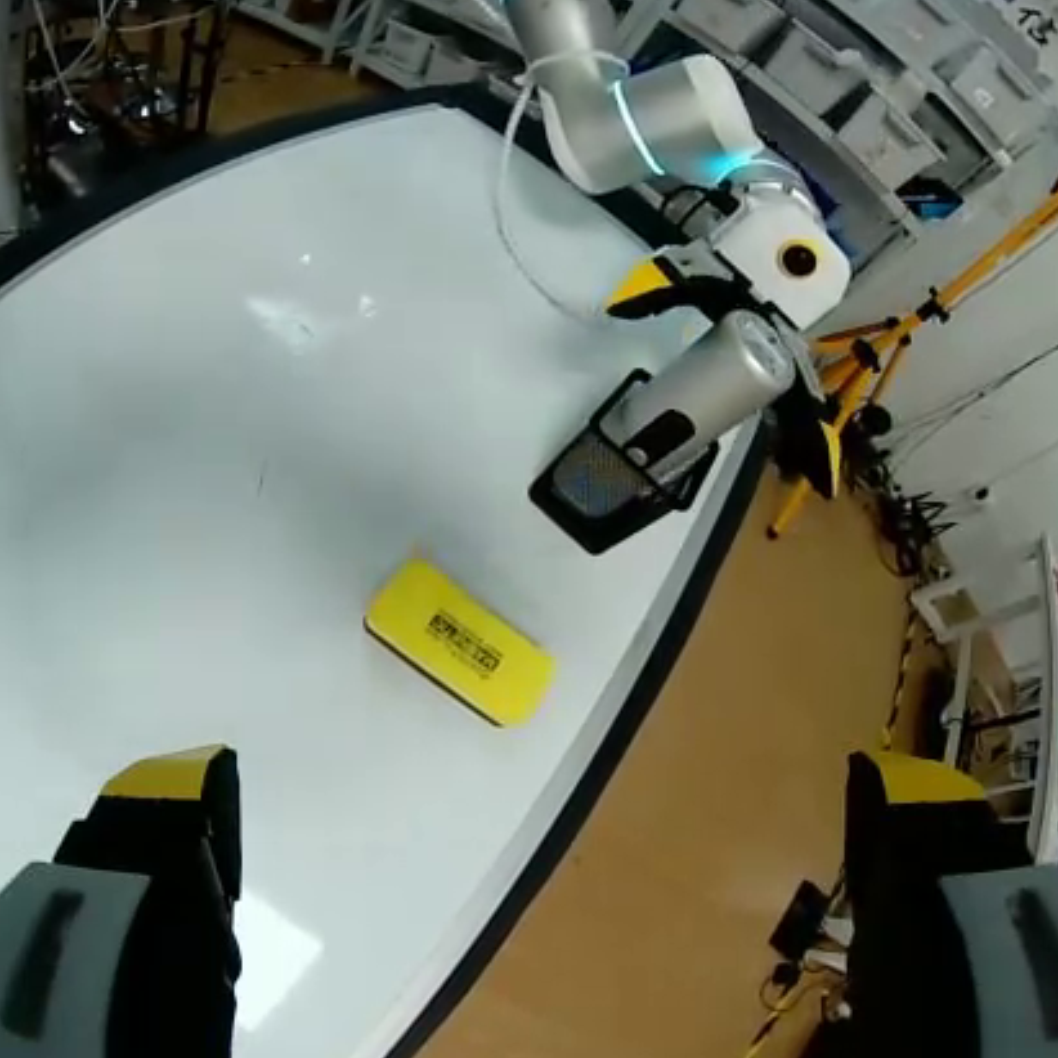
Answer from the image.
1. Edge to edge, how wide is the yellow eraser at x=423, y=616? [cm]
Approximately 4.9 centimetres
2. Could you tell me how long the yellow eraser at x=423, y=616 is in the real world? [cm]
Approximately 11.0 centimetres
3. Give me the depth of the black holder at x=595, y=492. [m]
Approximately 0.346 metres
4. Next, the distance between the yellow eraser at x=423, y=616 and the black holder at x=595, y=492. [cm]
Approximately 13.4 centimetres
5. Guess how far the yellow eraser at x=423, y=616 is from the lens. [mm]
Approximately 295 millimetres
